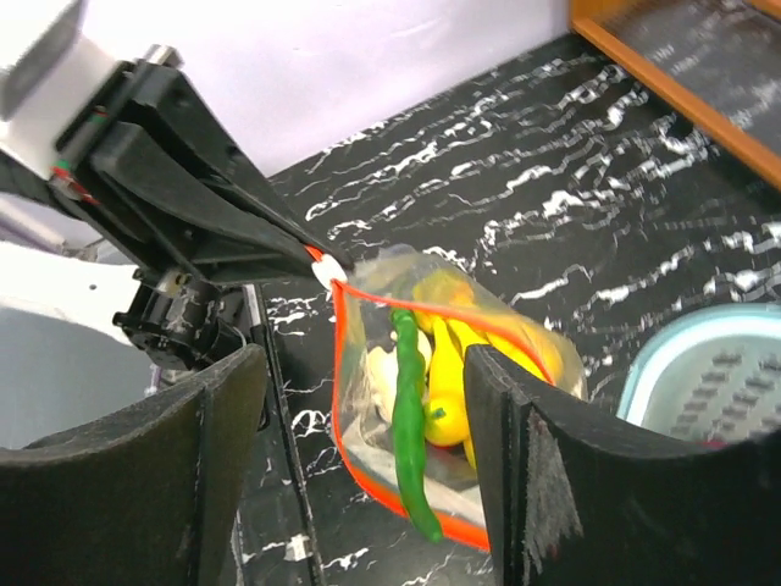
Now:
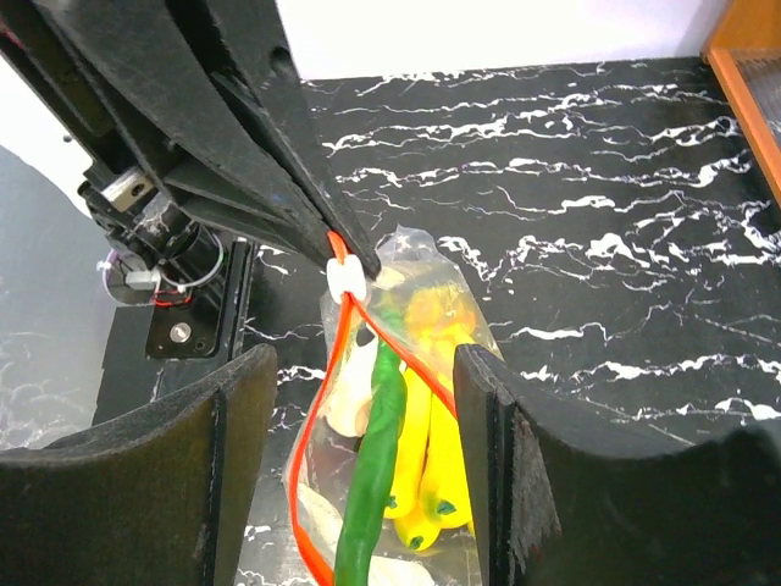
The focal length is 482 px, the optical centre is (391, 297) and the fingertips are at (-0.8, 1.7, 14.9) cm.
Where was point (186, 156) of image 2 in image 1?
[200, 237]
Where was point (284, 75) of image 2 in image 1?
[239, 160]
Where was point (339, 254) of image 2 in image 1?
[318, 257]
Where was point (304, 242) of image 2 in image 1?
[293, 263]
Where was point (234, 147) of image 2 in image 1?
[226, 214]
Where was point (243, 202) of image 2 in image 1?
[244, 253]
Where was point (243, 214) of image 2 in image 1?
[247, 264]
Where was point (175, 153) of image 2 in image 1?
[193, 240]
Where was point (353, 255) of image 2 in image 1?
[327, 254]
